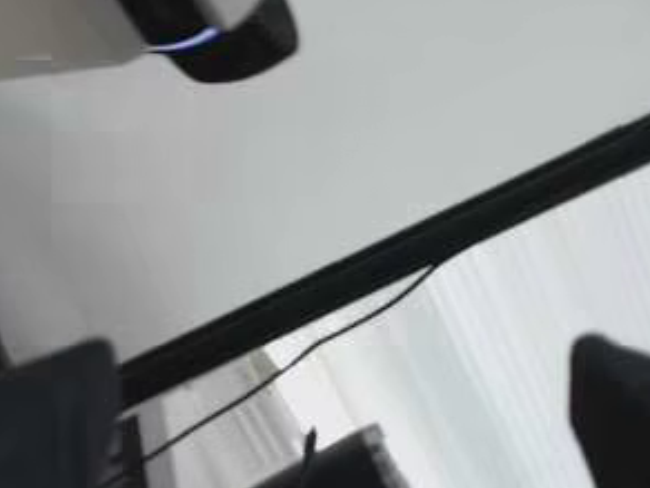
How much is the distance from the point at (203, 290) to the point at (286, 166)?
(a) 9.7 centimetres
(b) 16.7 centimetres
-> (a)
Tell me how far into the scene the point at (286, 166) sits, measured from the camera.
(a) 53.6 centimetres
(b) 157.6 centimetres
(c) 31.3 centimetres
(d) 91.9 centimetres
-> (d)
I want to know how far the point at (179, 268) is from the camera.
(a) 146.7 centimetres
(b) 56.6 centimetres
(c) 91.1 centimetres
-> (c)
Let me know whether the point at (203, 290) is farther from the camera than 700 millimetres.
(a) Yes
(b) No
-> (a)
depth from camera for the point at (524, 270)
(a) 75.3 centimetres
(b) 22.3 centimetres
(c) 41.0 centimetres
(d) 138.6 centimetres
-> (d)
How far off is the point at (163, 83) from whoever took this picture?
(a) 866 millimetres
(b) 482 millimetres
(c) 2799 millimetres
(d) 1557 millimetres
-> (a)
